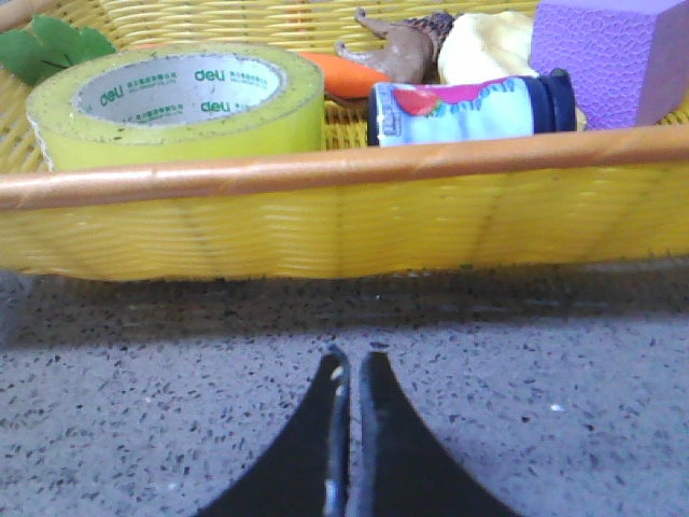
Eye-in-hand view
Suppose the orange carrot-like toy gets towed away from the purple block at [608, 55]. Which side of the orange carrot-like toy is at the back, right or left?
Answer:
right
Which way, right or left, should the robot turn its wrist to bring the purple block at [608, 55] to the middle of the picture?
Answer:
right
